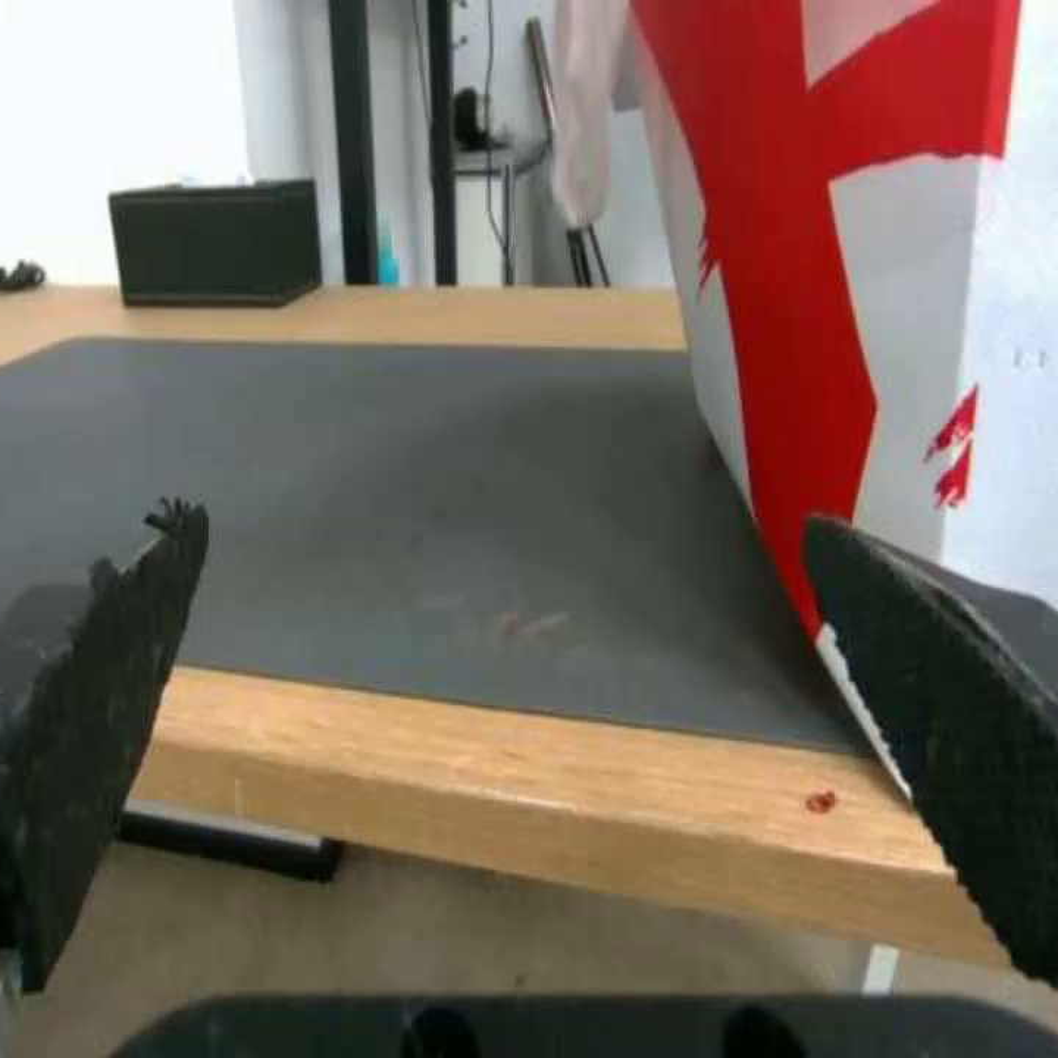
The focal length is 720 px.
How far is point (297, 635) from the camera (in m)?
0.30
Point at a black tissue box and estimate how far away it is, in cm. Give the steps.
Position in the image: (194, 244)
Opposite edges: (117, 250), (318, 241)
Size in pixels = √((318 − 117)² + (250 − 241)²) = 201 px
Physical size ≈ 22.7 cm
Distance = focal length × physical size / size in pixels = 720 × 22.7 / 201 = 81.3 cm
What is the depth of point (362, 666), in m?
0.28
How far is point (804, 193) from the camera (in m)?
0.21
